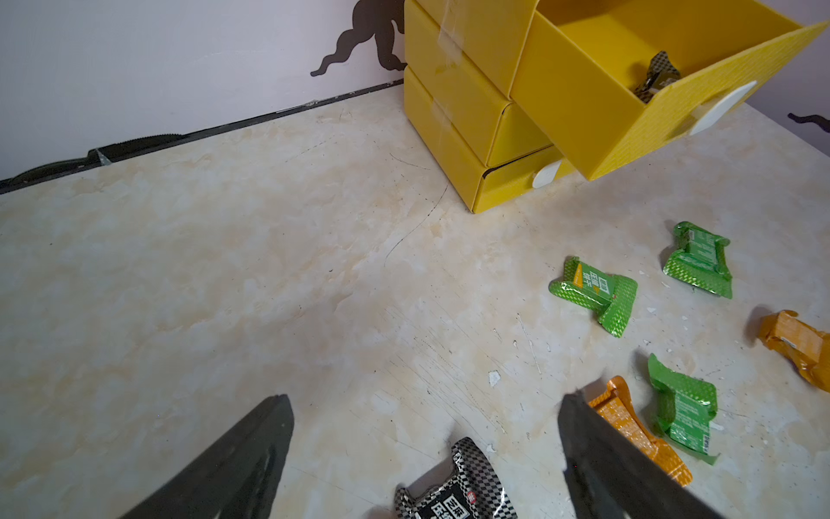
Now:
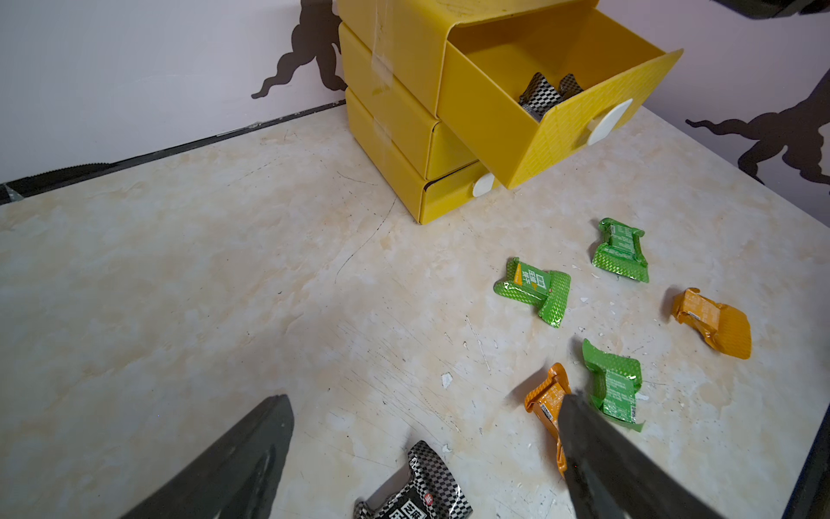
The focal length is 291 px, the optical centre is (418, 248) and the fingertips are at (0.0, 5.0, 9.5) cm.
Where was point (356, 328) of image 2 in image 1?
[403, 314]
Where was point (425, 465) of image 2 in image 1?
[469, 462]
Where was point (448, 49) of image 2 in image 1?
[536, 19]
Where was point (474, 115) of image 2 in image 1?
[559, 96]
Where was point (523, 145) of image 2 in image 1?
[620, 131]
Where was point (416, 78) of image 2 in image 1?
[489, 54]
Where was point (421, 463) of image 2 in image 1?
[465, 459]
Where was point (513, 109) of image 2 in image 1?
[614, 89]
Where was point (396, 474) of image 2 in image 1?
[438, 466]
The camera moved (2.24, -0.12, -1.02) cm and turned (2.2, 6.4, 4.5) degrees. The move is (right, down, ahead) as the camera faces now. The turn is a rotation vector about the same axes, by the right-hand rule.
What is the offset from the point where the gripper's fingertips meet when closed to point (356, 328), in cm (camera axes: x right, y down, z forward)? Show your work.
Match in image 1: (403, 314)
Lens distortion: small
Corrected for the turn = (403, 314) rotated by (-2.2, -6.4, -4.5) degrees = (376, 329)
Parallax in x = 376 - 356 = 20 px
Pixels from centre = 376 - 418 = -42 px
Depth = (focal length * move right - pixels from centre * move ahead) / parallax = (291 * 2.24 - (-42) * (-1.02)) / 20 = (651.84 - 42.84) / 20 = 609 / 20 = 30.4 cm
Right of the camera: about -6.5 cm
Down from the camera: about 7.9 cm
Offset = (right, down, depth) - fingertips = (-6.5, 7.9, 30.4) - (0.0, 5.0, 9.5) = (-6.5, 2.9, 20.9) cm
Would closing now pinch that exact spot? no
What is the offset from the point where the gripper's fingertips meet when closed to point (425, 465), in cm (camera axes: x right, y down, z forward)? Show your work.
Match in image 1: (469, 462)
Lens distortion: small
Corrected for the turn = (469, 462) rotated by (-2.2, -6.4, -4.5) degrees = (454, 472)
Parallax in x = 454 - 425 = 29 px
Pixels from centre = 454 - 418 = 36 px
Depth = (focal length * move right - pixels from centre * move ahead) / parallax = (291 * 2.24 - 36 * (-1.02)) / 29 = (651.84 - (-36.72)) / 29 = 688.56 / 29 = 23.7 cm
Right of the camera: about 0.6 cm
Down from the camera: about 16.6 cm
Offset = (right, down, depth) - fingertips = (0.6, 16.6, 23.7) - (0.0, 5.0, 9.5) = (0.6, 11.6, 14.2) cm
Would closing now pinch that exact spot? no
